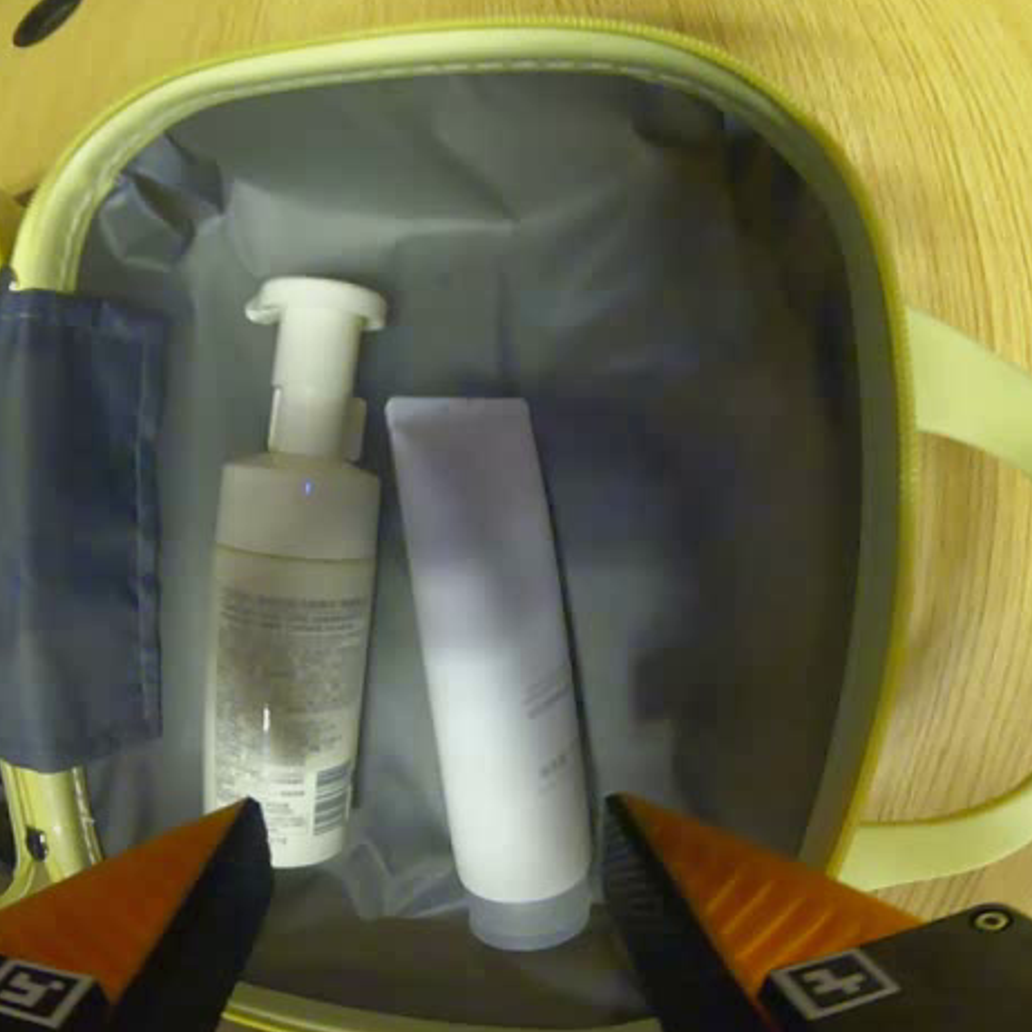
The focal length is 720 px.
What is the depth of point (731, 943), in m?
0.079
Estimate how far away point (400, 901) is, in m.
0.208
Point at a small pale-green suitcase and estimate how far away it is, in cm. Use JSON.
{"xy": [872, 421], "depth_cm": 11.1}
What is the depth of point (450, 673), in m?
0.176
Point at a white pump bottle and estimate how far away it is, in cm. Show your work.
Pixel: (298, 577)
Edge pixels: (210, 566), (375, 577)
Apparent size = √((375 - 210)² + (577 - 566)²) = 165 px
Real size ≈ 4.4 cm
Depth = focal length × real size / apparent size = 720 × 4.4 / 165 = 19.2 cm
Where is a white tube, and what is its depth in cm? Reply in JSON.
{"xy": [499, 644], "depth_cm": 17.5}
